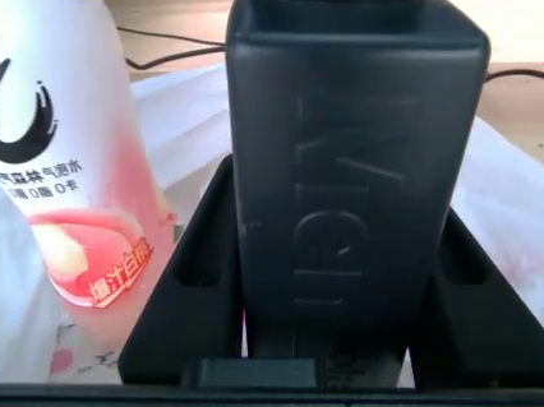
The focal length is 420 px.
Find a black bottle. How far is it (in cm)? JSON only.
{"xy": [358, 55], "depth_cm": 5.4}
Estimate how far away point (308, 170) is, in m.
0.064
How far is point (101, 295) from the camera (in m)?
0.173
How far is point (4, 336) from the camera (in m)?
0.212
